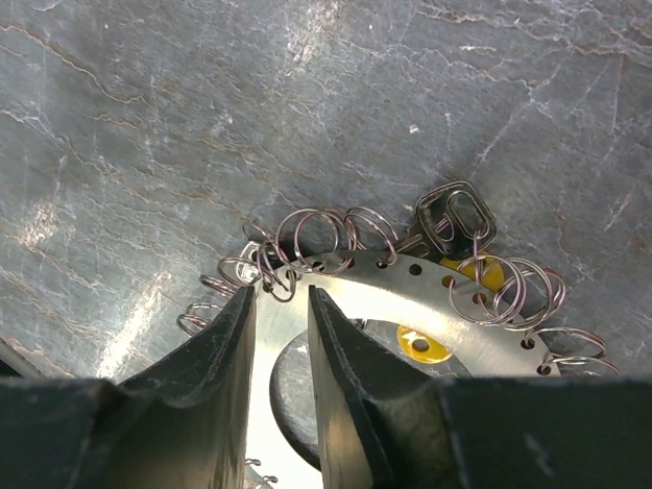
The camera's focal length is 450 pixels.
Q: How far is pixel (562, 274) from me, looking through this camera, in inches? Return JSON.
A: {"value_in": 6.0}
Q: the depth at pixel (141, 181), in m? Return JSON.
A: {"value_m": 0.176}
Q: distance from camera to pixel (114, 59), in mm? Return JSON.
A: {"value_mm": 161}
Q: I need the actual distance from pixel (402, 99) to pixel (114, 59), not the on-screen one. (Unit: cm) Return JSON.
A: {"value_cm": 10.7}
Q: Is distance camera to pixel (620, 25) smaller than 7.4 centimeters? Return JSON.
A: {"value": false}
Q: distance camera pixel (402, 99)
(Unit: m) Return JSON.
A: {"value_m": 0.144}
